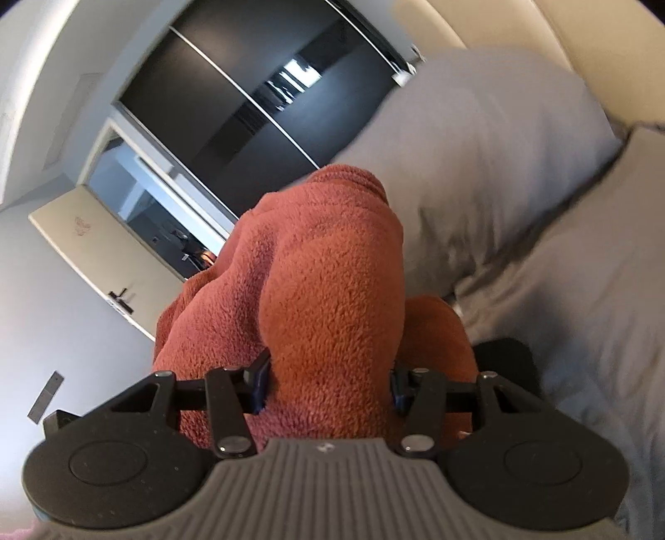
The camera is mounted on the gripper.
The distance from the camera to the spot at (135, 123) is one hundred eighty-nine centimetres.
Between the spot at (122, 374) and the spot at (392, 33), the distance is two hundred seventy-eight centimetres.
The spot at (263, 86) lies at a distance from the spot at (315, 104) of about thirty-eight centimetres.
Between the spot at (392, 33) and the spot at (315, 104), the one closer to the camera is the spot at (392, 33).
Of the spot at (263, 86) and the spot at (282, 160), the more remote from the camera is the spot at (282, 160).
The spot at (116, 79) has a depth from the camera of one hundred sixty-one centimetres.
